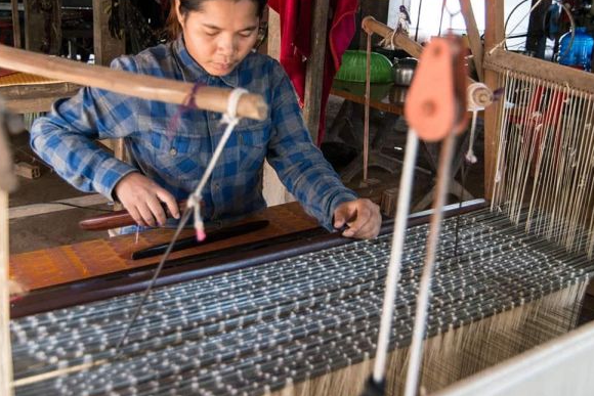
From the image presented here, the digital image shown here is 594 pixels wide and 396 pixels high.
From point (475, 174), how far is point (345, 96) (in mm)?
1831

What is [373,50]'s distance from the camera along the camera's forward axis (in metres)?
7.04

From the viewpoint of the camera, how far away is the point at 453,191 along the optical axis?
209 inches

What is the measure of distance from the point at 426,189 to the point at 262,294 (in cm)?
438

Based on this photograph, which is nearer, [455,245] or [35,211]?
[455,245]

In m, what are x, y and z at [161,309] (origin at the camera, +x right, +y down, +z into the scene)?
(-0.27, 0.22, 1.22)

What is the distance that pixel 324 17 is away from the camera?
9.77ft

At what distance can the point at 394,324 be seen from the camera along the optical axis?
1247mm

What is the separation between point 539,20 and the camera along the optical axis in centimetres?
982

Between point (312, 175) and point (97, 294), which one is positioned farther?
point (312, 175)

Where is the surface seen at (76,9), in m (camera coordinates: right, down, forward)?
(-4.07, -3.48, 11.20)

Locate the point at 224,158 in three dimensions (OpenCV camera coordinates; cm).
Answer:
(-23, -13, 197)

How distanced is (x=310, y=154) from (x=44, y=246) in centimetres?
303

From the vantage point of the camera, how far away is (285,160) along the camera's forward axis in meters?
2.05

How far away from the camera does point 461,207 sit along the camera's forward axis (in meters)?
1.84

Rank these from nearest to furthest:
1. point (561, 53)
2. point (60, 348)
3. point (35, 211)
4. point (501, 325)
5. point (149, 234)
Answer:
point (60, 348)
point (501, 325)
point (149, 234)
point (35, 211)
point (561, 53)

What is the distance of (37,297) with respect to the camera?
124 cm

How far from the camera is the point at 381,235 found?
5.51ft

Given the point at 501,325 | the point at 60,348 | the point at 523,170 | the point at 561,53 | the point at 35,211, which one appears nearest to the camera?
the point at 60,348

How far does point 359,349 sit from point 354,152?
471 cm

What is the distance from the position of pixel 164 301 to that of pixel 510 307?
744 millimetres

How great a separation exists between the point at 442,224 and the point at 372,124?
5682mm

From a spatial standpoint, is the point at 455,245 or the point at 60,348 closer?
the point at 60,348
